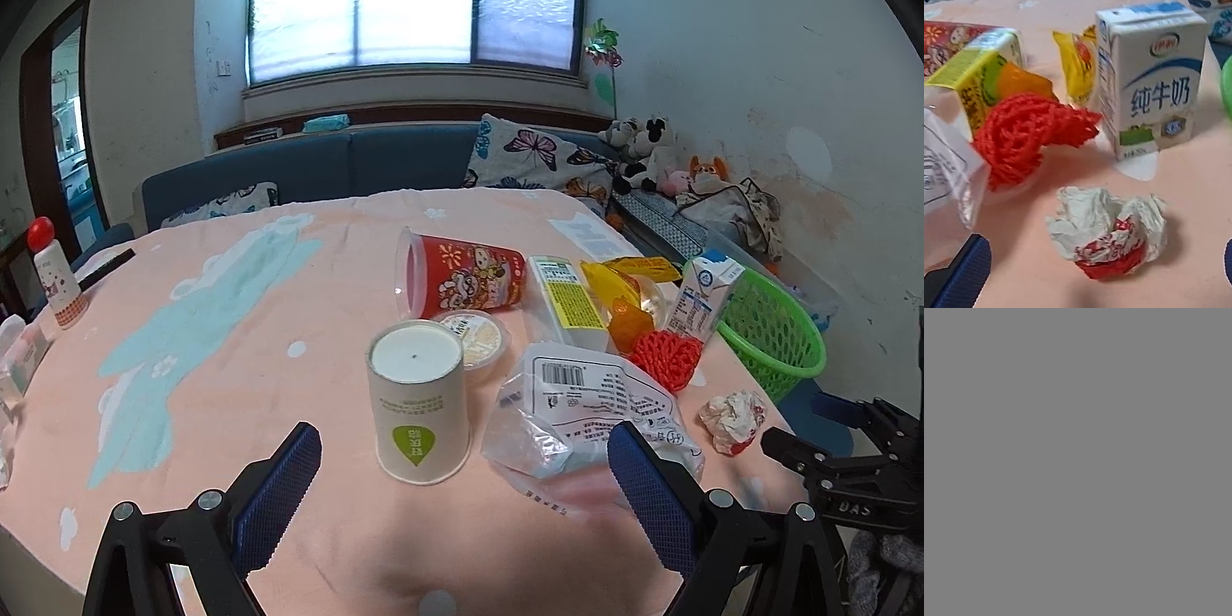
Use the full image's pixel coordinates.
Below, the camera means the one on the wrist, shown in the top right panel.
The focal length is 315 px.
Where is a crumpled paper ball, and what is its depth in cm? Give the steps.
Pixel: (1107, 230)
Opposite edges: (1047, 221), (1165, 236)
Size in the image = √((1165 - 1047)² + (236 - 221)²) = 119 px
True size ≈ 6.1 cm
Distance from the camera = focal length · true size / size in the image = 315 · 6.1 / 119 = 16.1 cm
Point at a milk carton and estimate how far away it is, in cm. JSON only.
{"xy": [1151, 80], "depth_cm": 19.7}
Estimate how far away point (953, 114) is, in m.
0.201
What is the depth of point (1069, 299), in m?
0.165
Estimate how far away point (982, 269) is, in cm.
10.1
